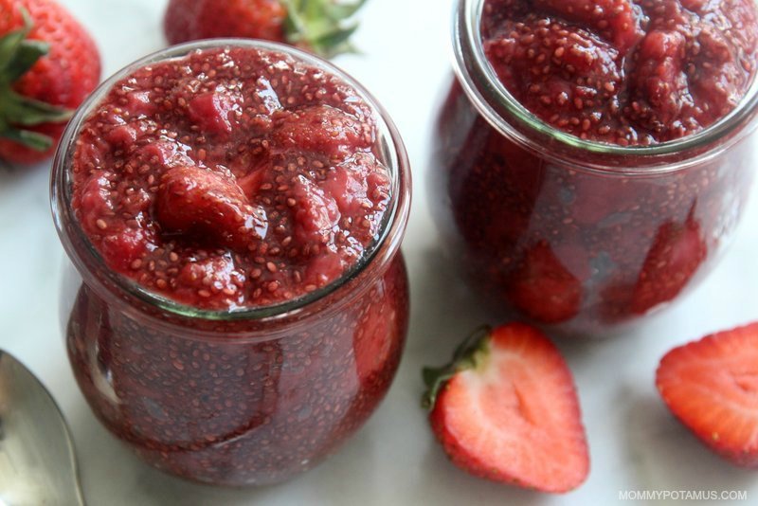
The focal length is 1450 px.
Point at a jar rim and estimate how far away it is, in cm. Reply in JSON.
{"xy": [235, 314], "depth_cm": 26.7}
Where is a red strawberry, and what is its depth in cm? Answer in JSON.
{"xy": [511, 410], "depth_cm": 34.0}
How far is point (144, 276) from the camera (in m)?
0.272
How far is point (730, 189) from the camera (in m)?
0.323
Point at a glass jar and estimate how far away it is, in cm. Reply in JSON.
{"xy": [237, 354], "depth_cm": 28.0}
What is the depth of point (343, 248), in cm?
27.8
